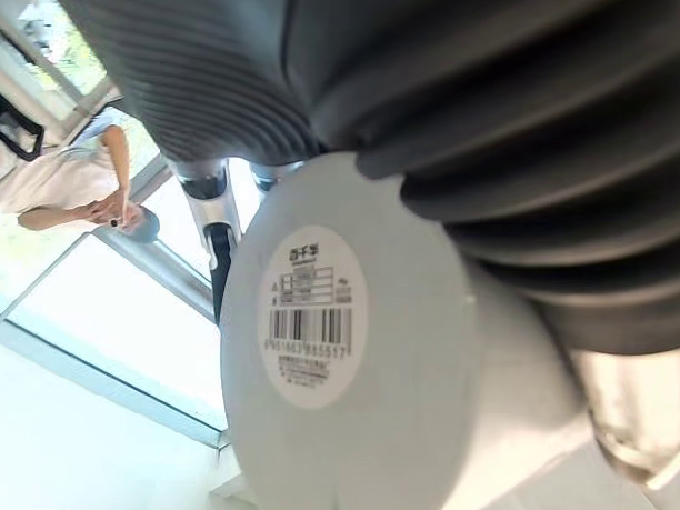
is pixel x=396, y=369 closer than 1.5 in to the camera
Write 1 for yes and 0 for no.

0

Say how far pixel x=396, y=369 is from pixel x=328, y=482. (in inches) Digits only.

1.2

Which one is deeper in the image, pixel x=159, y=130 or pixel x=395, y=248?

pixel x=159, y=130

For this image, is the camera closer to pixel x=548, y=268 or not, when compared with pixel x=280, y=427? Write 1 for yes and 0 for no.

1

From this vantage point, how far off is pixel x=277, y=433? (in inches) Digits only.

3.2

